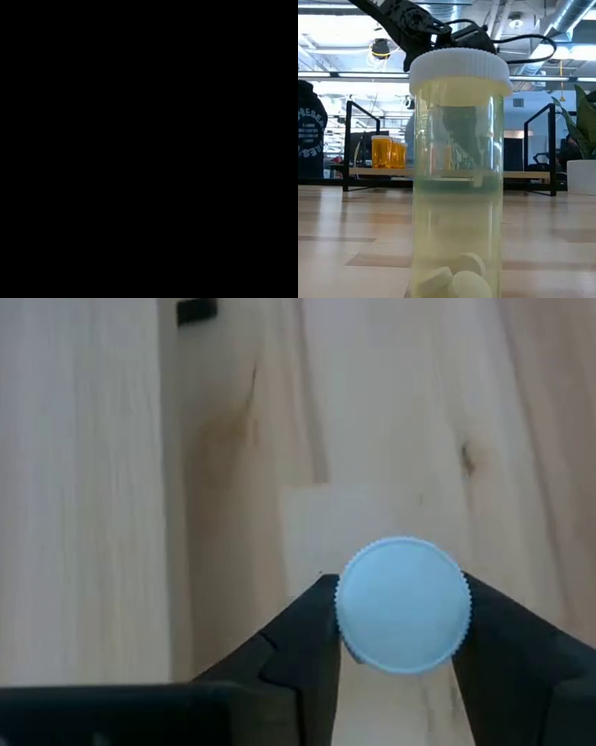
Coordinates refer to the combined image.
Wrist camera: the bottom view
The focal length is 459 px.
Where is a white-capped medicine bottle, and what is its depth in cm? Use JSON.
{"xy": [403, 605], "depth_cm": 8.9}
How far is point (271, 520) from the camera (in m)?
0.178
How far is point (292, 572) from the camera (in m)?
0.174
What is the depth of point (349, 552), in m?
0.171
